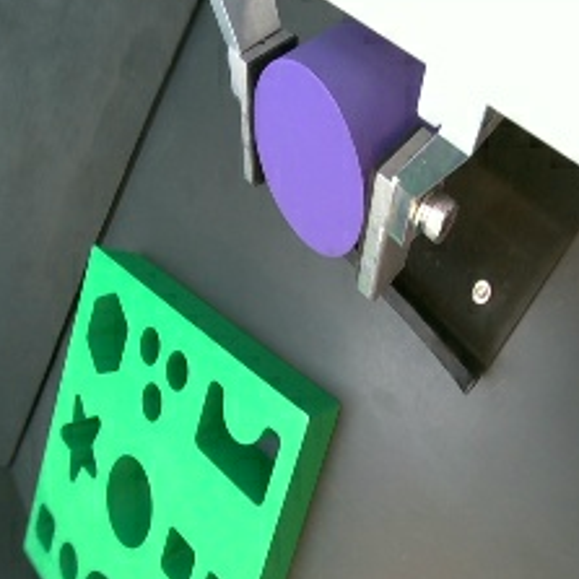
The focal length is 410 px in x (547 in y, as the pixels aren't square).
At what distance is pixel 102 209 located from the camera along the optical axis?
0.41 m

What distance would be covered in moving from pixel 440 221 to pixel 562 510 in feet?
0.61

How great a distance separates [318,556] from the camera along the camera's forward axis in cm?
28.5

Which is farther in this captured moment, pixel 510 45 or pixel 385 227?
pixel 385 227

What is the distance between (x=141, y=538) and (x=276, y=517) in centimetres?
13.8

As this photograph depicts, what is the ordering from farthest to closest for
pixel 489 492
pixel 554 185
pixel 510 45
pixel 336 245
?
pixel 489 492, pixel 554 185, pixel 336 245, pixel 510 45

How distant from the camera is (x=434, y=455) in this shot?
0.25 m

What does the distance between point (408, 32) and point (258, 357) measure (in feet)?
0.75

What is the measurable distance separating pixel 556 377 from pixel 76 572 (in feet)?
1.30

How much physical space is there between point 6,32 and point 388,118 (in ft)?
1.22

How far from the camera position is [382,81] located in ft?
0.40

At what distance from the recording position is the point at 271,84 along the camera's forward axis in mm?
131

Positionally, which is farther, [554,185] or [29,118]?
[29,118]

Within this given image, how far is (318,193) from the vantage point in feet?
0.43

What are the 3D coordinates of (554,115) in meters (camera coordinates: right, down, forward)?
(0.043, -0.021, 0.065)

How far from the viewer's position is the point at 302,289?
30.3 cm

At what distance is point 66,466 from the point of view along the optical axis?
353 millimetres

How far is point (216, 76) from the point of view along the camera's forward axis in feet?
1.17

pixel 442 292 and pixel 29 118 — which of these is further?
pixel 29 118

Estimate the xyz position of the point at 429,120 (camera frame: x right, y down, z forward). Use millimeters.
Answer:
(34, -31, 99)

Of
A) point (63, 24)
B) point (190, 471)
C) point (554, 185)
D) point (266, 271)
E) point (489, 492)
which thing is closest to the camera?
point (554, 185)

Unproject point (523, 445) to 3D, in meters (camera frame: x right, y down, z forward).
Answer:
(0.133, 0.066, 0.227)

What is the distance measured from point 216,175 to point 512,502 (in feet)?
0.92
